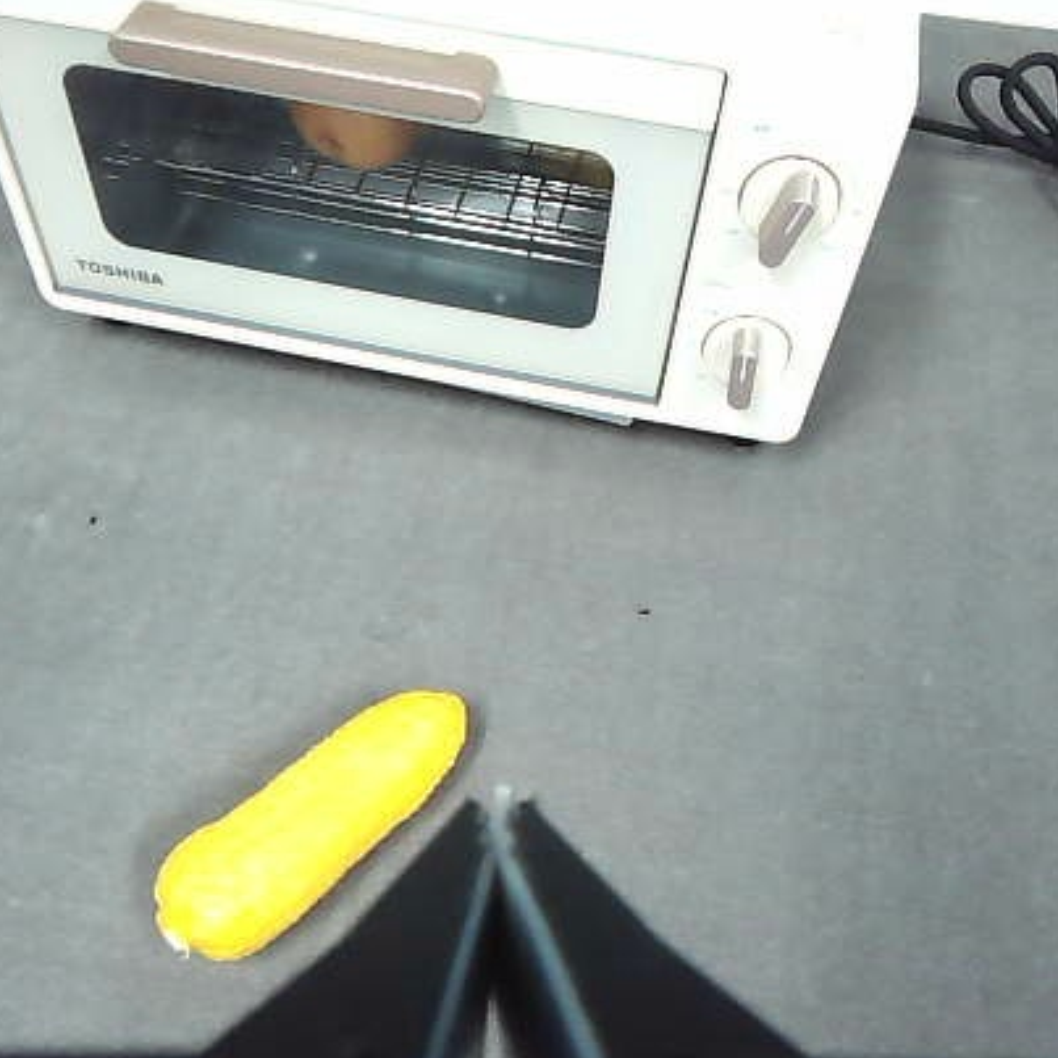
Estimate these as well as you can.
Prompt: When handing tools across in bottom-to-top image order, which of the bumpy yellow corn cob at pixel x=242, y=875 or the potato at pixel x=360, y=140 passes over last?
Response: the potato

Prompt: Imagine a barrier running down the left edge of the frame. Which would be nearer to it sideways, the potato at pixel x=360, y=140 or the handle at pixel x=161, y=38?
Response: the handle

Prompt: In a horizontally flipped copy of this image, which side of the potato at pixel x=360, y=140 would the handle at pixel x=161, y=38 be on, right or left?
Response: right

Prompt: Moving sideways at a steady speed, the bumpy yellow corn cob at pixel x=242, y=875 would exit the picture slowest by heading which way, right or left?
Response: right

Prompt: Would swinging the camera left bring the bumpy yellow corn cob at pixel x=242, y=875 closer to the middle of the image?
Response: yes

